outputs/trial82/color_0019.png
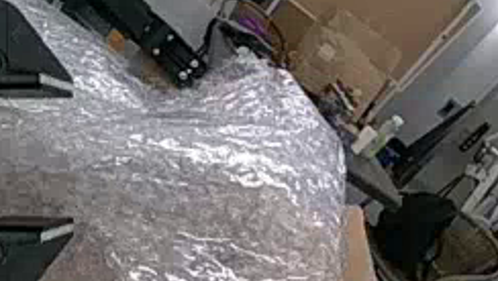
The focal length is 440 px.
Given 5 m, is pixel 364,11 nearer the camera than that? yep
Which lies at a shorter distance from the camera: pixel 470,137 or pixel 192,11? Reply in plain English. Comparing pixel 470,137 and pixel 192,11, the smaller distance from the camera belongs to pixel 192,11.
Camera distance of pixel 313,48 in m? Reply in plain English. From where the picture was taken, pixel 313,48 is about 1.77 m away.
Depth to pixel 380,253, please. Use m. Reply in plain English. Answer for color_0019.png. In camera coordinates, pixel 380,253 has a depth of 1.94 m.
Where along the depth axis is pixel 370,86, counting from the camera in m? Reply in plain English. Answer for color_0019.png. As far as I can tell, pixel 370,86 is 1.80 m from the camera.
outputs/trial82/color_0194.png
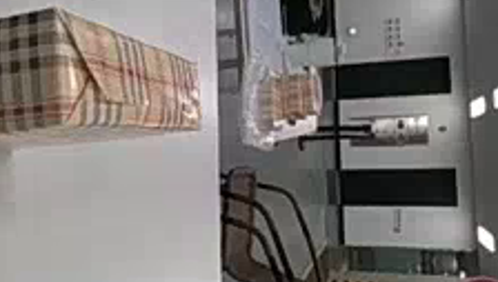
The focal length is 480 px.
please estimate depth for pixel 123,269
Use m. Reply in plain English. The scene depth at pixel 123,269 is 0.37 m.
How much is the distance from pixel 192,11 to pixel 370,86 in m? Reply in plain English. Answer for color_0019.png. The Euclidean distance from pixel 192,11 to pixel 370,86 measures 1.70 m.
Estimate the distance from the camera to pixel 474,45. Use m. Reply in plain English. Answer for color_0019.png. The distance from the camera to pixel 474,45 comes out to 4.85 m.
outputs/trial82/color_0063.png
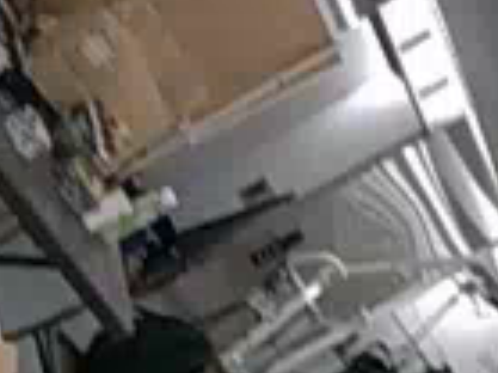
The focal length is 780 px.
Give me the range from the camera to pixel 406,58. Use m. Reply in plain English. In camera coordinates, pixel 406,58 has a depth of 4.65 m.
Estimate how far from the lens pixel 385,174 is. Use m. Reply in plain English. Pixel 385,174 has a depth from the camera of 5.22 m.
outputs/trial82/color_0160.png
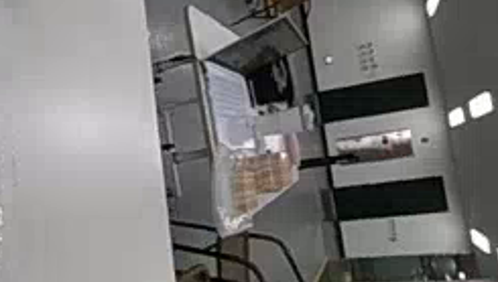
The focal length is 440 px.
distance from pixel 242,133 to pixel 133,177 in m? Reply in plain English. The real-world distance between pixel 242,133 and pixel 133,177 is approximately 0.85 m.
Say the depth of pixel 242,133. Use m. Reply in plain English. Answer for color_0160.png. The camera sees pixel 242,133 at a depth of 1.35 m.
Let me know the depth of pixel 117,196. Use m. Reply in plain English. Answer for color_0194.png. Seen from the camera, pixel 117,196 lies at a depth of 0.37 m.
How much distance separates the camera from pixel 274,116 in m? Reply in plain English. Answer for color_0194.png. The z-distance from the camera to pixel 274,116 is 1.19 m.
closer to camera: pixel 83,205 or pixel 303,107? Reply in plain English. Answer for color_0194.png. Looking at pixel 83,205 and pixel 303,107, what sits nearer the lens is pixel 83,205.
